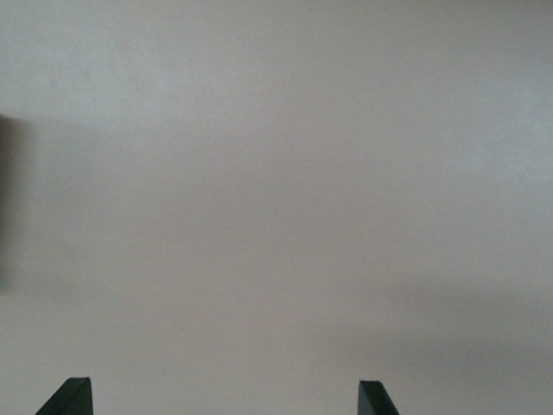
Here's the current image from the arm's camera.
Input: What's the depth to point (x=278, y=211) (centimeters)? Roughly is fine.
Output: Depth: 60 centimeters.
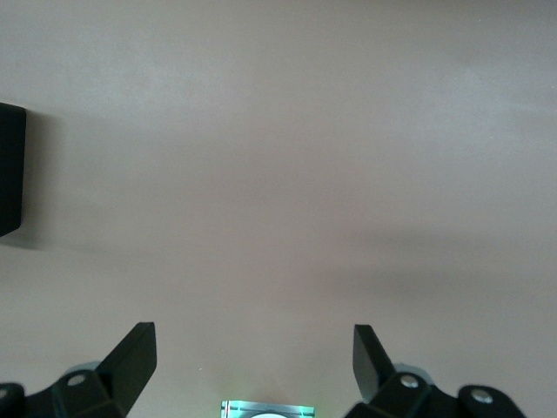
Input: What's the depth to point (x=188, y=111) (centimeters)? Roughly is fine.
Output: Depth: 58 centimeters.
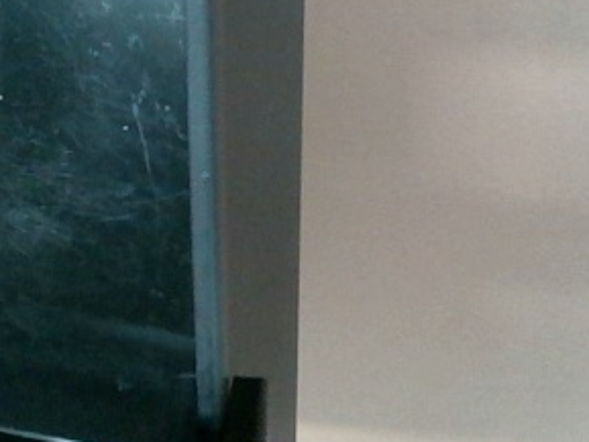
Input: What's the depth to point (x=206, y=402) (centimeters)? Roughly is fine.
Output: Depth: 14 centimeters.
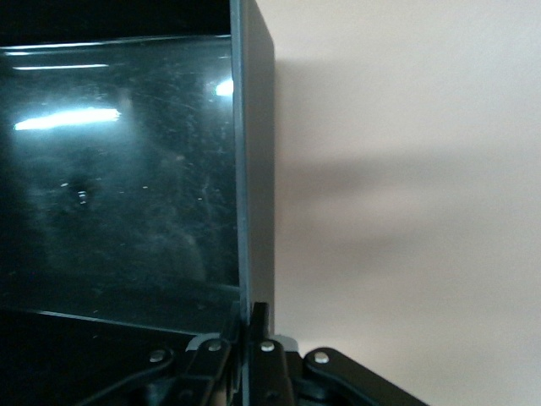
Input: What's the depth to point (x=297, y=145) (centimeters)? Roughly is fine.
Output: Depth: 27 centimeters.
